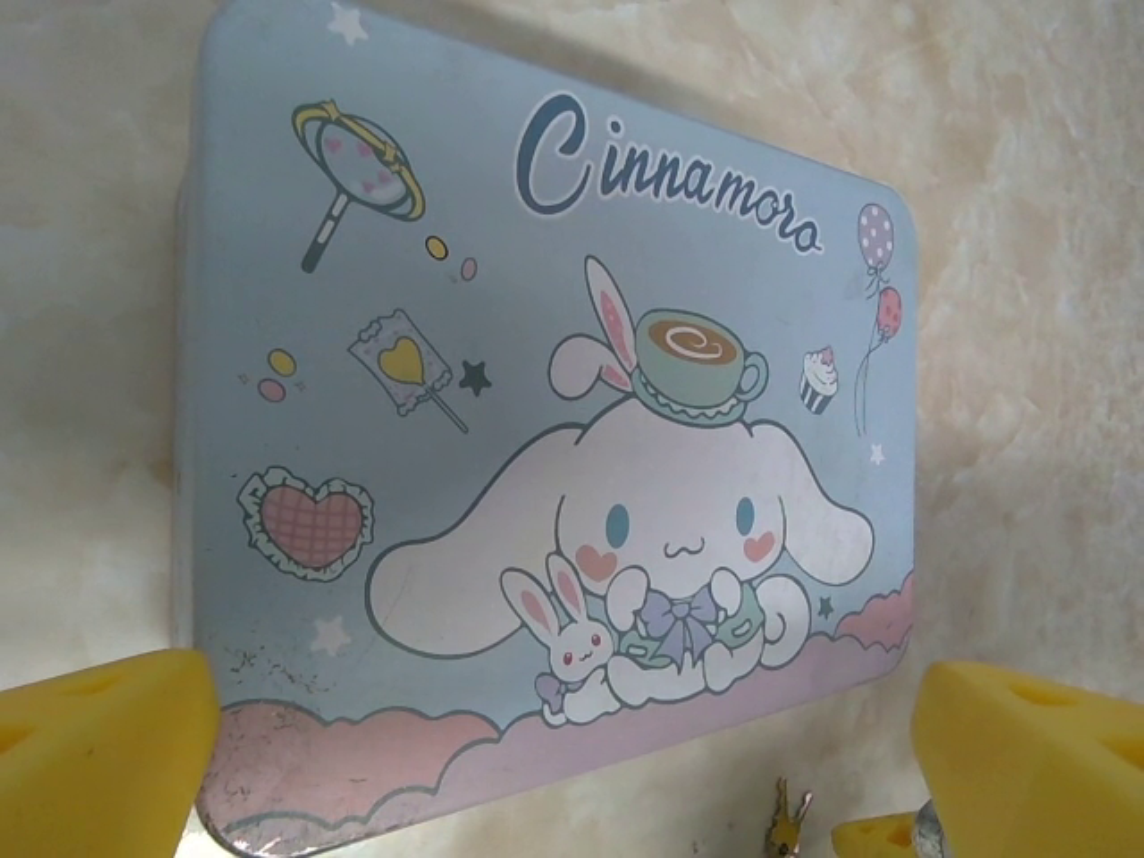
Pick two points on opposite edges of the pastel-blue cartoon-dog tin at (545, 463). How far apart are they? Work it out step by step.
True size: about 12.8 cm
Endpoints: (541, 783), (550, 73)
Apparent size = sqrt((550 - 541)^2 + (783 - 73)^2) = 710 px
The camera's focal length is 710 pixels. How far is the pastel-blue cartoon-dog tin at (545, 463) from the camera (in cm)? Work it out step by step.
Distance = focal length * true size / apparent size = 710 * 12.8 / 710 = 12.8 cm
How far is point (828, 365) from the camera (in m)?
0.169
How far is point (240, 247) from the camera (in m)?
0.099
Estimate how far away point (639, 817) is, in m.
0.235
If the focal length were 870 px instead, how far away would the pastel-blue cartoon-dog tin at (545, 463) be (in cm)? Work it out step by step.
Distance = focal length * true size / apparent size = 870 * 12.8 / 710 = 15.7 cm
